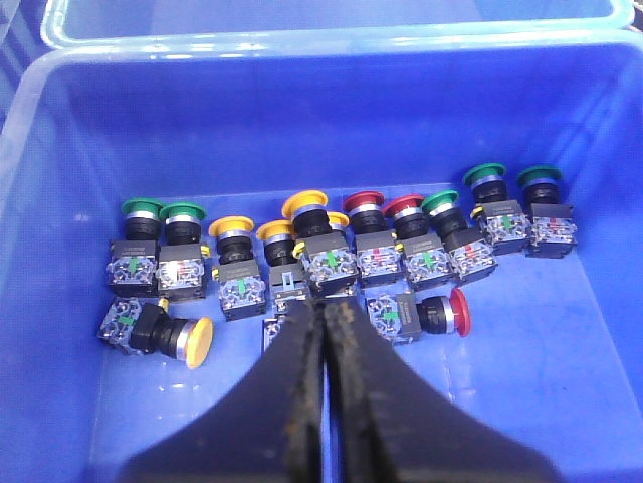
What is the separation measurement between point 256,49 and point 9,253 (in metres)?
0.191

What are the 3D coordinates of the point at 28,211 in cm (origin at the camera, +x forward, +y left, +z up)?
(28.5, 16.9, 0.4)

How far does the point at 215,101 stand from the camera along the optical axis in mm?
354

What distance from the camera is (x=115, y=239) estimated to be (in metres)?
0.402

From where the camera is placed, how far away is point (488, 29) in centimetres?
35.0

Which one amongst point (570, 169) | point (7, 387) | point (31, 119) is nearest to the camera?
point (7, 387)

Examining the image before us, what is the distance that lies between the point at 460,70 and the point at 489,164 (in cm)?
11.3

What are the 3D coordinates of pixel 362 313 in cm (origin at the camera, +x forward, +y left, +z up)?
(11.0, -0.9, -2.1)

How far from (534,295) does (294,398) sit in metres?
0.390

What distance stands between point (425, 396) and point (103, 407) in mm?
349

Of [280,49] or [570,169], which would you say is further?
[570,169]

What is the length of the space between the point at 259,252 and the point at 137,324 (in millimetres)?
110

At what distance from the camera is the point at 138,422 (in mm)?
354

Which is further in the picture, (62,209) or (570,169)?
(570,169)

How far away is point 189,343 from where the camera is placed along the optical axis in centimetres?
35.5

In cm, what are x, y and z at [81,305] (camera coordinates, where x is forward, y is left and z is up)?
(34.2, 16.6, -5.9)

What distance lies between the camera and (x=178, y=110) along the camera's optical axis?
35.8 cm

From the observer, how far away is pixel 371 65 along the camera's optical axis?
0.342m

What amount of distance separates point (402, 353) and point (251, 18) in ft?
1.429

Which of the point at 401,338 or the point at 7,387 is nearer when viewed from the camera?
the point at 7,387

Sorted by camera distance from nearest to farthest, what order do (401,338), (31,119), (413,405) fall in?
(413,405), (31,119), (401,338)

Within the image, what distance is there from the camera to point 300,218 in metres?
0.383

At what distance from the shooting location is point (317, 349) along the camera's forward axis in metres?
0.101
